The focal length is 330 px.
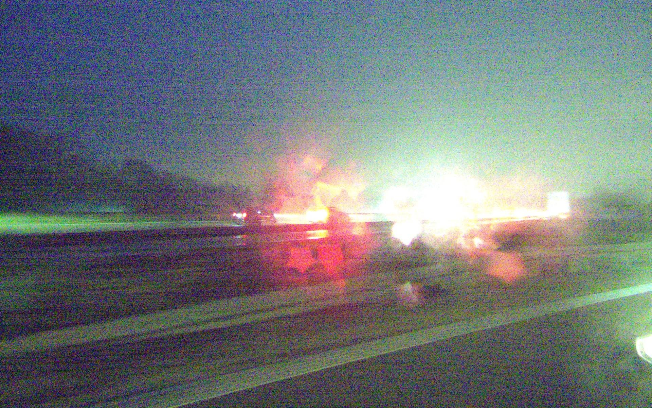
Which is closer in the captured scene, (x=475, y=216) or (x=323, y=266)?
(x=323, y=266)

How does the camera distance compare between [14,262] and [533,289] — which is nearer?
[533,289]

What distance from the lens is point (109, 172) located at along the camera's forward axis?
49.6m

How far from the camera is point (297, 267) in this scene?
842 centimetres

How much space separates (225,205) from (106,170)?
35.1m

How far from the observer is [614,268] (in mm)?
8361

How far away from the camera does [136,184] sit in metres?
55.6

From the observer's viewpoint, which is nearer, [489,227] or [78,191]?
[489,227]

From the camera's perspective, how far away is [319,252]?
36.1ft

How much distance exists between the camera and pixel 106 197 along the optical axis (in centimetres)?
4951

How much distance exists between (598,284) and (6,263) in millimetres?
12530

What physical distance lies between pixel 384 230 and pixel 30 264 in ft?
57.8

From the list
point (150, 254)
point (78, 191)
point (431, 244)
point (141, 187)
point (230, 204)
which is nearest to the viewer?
point (150, 254)

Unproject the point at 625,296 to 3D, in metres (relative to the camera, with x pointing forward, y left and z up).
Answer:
(5.88, -5.22, -1.51)

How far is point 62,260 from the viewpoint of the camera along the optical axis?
8191 millimetres

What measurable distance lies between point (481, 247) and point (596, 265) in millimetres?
4443

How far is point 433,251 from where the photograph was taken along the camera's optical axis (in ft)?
38.2

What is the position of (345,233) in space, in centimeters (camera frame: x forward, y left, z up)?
(1844, -96, -140)

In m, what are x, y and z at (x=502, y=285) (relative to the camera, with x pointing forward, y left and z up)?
(6.12, -3.19, -1.39)

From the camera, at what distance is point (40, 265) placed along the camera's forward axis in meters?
7.48

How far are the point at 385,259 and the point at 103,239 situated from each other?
765 centimetres

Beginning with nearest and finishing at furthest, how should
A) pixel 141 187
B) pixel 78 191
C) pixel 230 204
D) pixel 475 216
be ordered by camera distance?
1. pixel 230 204
2. pixel 475 216
3. pixel 78 191
4. pixel 141 187

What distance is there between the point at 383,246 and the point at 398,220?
902 cm
